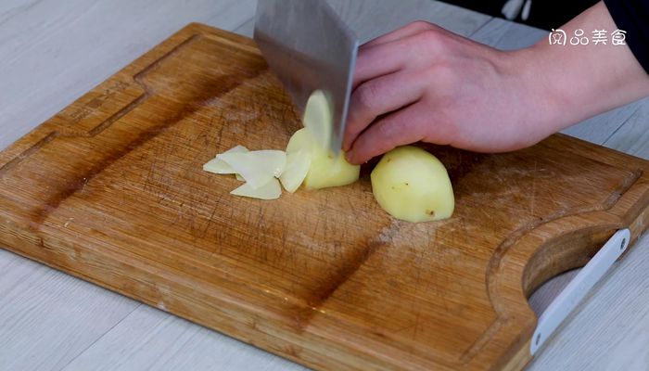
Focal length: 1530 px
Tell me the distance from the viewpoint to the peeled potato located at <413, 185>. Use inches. about 38.5 in
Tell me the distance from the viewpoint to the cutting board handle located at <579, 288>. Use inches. about 37.4 in
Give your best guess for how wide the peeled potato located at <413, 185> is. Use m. about 0.047 m
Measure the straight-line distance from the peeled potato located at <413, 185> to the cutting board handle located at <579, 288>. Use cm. about 12.4 cm
